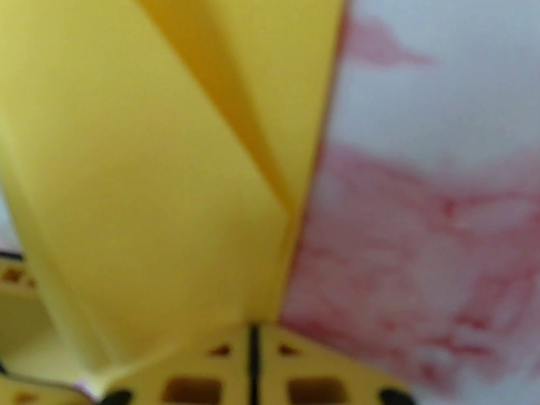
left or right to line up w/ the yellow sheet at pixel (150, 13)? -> Left
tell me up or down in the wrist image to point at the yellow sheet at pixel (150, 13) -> Up
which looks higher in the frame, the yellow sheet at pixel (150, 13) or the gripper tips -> The yellow sheet at pixel (150, 13)
